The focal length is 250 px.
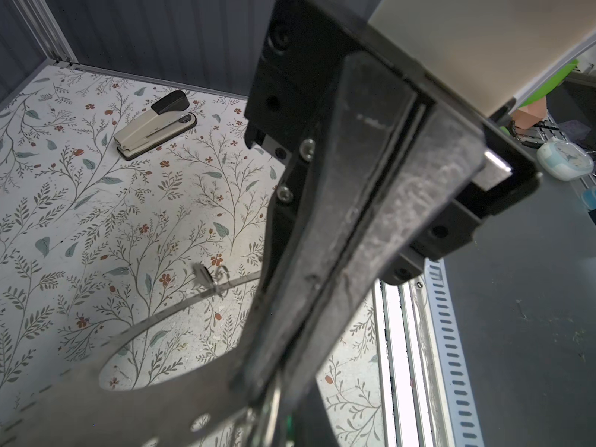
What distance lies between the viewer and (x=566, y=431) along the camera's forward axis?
350 mm

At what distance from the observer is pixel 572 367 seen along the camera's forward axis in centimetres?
39.6

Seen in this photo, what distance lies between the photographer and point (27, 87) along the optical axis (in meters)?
0.489

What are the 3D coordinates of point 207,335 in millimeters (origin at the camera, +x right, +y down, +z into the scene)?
(-123, 142, 334)

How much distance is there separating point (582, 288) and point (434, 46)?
0.629 m

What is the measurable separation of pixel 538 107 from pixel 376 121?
880 millimetres

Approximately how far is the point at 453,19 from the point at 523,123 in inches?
32.36

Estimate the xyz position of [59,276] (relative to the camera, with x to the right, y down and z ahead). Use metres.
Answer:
(-0.333, 0.069, 0.337)

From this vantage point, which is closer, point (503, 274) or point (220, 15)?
point (503, 274)

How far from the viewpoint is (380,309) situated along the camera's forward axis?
1.287 feet

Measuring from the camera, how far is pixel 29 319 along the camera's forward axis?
12.07 inches

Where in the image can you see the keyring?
[148, 390]

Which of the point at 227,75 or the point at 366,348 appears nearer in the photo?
the point at 366,348

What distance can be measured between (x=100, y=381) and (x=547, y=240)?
77.3cm

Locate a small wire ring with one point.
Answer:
(210, 276)

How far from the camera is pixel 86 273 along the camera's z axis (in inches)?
13.55

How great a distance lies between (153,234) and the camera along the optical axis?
38.8 centimetres

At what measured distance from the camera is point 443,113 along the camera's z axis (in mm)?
66

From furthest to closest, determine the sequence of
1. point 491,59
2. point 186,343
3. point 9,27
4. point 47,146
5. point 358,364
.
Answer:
point 9,27
point 47,146
point 358,364
point 186,343
point 491,59
